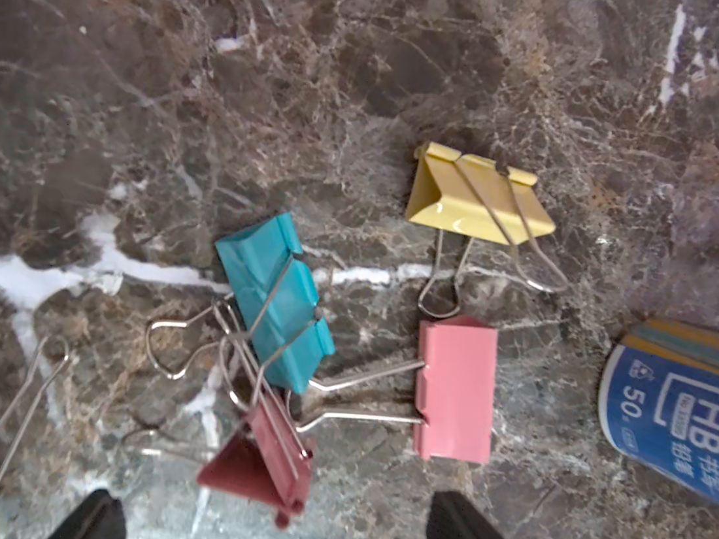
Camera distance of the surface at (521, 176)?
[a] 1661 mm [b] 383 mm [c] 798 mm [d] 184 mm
[d]
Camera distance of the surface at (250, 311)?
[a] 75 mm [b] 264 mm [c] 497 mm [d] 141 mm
[d]
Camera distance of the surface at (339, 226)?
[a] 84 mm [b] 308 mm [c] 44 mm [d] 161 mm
[d]
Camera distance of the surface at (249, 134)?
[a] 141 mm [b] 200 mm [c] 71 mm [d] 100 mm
[a]
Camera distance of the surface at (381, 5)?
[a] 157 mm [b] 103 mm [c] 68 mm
[a]
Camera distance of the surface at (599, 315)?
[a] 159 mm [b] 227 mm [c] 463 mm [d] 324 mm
[b]
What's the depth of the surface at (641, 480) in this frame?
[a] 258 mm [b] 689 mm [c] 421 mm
[a]
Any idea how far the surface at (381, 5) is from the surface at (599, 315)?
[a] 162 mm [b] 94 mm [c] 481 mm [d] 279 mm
[a]
